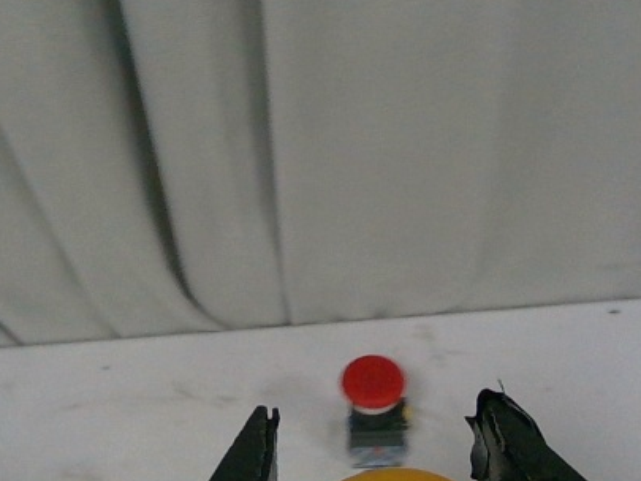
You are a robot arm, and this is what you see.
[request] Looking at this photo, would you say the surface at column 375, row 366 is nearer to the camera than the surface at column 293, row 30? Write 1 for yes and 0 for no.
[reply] 0
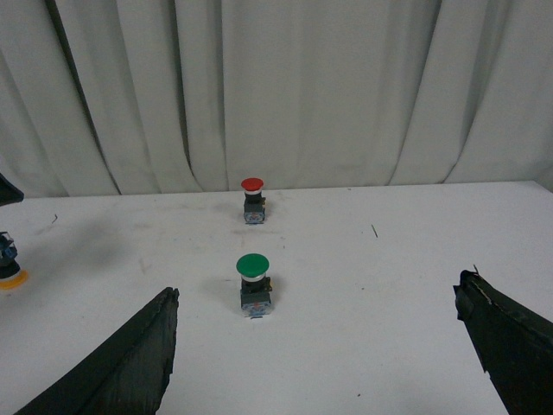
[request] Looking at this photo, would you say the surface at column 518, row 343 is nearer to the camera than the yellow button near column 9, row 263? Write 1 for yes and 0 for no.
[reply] 1
